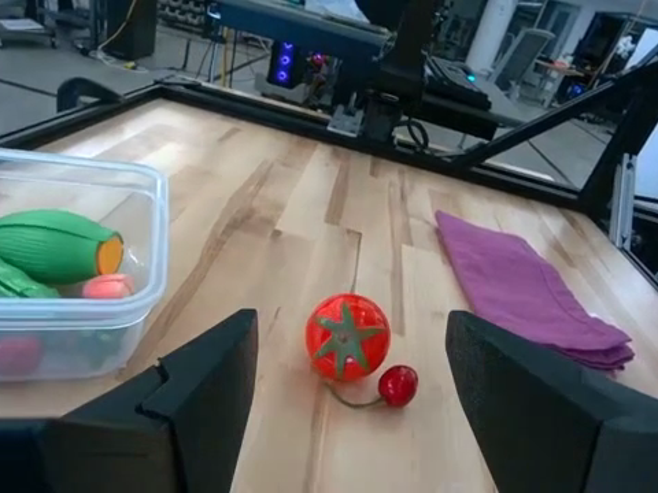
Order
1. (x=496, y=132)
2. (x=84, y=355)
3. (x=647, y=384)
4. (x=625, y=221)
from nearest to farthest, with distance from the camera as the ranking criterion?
(x=84, y=355) < (x=647, y=384) < (x=625, y=221) < (x=496, y=132)

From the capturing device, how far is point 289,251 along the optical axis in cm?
37.3

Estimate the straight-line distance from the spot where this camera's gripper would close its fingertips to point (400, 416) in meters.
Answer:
0.171

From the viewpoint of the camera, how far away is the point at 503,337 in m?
0.088

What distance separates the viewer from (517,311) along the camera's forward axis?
14.51 inches

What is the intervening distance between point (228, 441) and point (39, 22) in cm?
278.1

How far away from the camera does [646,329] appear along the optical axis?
1.351ft

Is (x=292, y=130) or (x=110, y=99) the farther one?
(x=292, y=130)

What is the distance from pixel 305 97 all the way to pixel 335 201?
6.204 ft

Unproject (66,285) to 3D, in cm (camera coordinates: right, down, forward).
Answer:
(-16.0, 2.4, 26.3)

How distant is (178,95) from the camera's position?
2.003 ft

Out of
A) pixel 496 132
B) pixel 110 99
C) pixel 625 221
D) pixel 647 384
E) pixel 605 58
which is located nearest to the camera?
pixel 647 384

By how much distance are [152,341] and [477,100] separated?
719 millimetres

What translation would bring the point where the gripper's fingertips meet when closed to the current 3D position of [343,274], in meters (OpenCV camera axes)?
(0.005, 0.003, 0.255)

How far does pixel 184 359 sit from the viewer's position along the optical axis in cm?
7.5

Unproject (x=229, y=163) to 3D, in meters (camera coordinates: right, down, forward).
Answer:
(-0.110, -0.091, 0.486)

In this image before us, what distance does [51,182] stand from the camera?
311 mm

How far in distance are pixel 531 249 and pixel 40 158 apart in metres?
0.438

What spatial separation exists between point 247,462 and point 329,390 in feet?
0.216

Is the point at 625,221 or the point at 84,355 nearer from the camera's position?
the point at 84,355

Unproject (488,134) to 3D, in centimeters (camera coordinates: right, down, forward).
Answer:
(28.3, -19.9, 80.0)

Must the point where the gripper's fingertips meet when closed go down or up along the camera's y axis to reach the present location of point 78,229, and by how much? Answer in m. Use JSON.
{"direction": "up", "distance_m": 0.030}

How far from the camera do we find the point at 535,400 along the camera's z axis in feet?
0.233

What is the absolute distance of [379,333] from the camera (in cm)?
25.9

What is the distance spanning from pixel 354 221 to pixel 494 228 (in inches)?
7.03

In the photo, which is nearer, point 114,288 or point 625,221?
point 114,288

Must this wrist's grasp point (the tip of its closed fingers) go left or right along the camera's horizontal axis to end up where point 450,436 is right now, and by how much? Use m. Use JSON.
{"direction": "right", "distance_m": 0.063}
